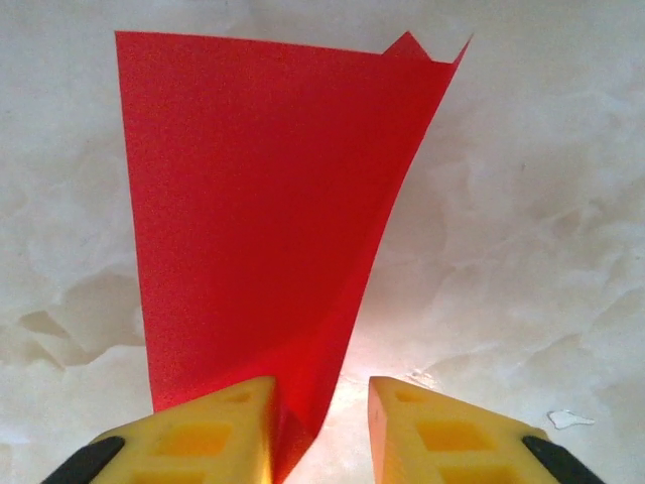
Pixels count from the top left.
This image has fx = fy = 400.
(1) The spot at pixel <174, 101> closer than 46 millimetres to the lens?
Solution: no
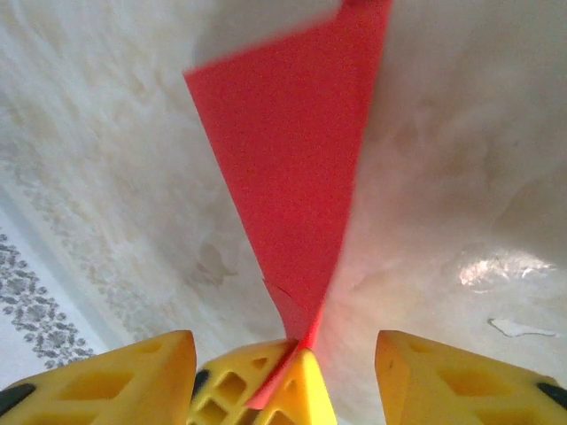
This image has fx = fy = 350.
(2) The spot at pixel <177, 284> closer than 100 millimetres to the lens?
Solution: no
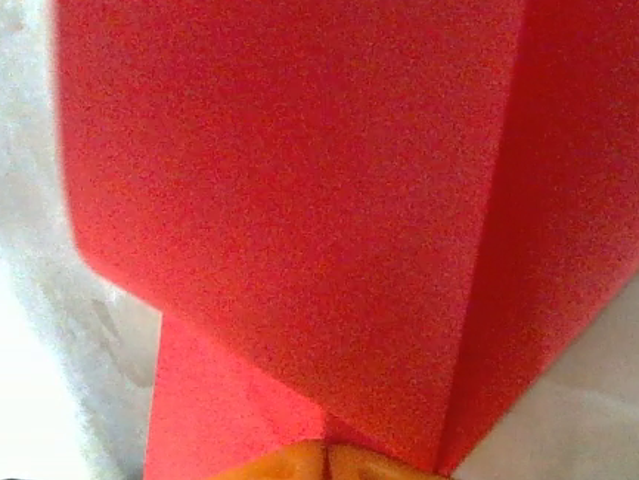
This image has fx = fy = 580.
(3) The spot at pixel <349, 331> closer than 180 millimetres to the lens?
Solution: yes
